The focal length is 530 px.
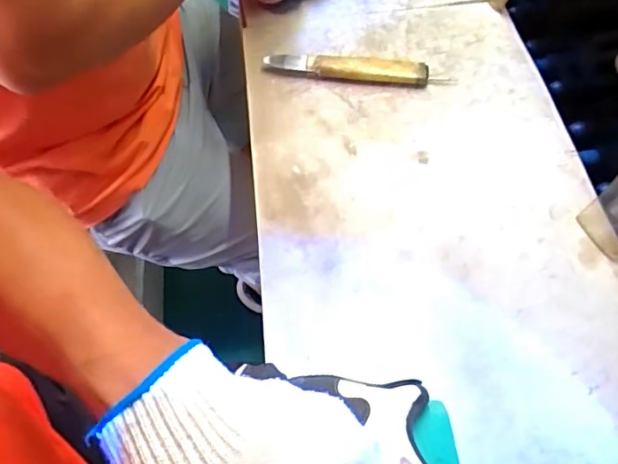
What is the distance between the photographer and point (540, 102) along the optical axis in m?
0.519

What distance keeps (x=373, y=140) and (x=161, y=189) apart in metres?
0.289

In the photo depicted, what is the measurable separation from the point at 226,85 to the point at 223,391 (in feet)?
2.357

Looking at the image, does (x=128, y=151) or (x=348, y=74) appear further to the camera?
(x=128, y=151)

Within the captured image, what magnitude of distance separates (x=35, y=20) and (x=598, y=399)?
0.479 metres

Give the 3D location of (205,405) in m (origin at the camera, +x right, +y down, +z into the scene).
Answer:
(-0.045, 0.076, 0.233)

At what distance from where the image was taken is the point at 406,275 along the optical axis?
1.403 feet

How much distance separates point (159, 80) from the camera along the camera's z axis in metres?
0.680

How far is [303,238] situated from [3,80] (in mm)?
265

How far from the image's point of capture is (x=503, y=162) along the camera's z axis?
1.591ft

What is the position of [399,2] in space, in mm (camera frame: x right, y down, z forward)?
(104, -264, 610)

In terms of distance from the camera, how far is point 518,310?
410 mm

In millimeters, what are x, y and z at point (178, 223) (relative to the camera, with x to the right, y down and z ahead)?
(-164, -11, 669)

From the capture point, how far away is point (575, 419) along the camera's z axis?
36.5 centimetres

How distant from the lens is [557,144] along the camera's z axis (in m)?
0.495

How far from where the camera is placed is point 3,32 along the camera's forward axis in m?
0.376

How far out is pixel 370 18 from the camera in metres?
0.597

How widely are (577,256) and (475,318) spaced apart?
10.4cm

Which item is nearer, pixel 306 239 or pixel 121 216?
pixel 306 239

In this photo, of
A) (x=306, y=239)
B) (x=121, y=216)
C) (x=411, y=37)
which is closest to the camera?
(x=306, y=239)

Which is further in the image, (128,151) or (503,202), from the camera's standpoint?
(128,151)

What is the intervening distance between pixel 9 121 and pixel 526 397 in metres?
0.545

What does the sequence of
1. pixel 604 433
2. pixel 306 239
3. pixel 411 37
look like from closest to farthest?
pixel 604 433 → pixel 306 239 → pixel 411 37
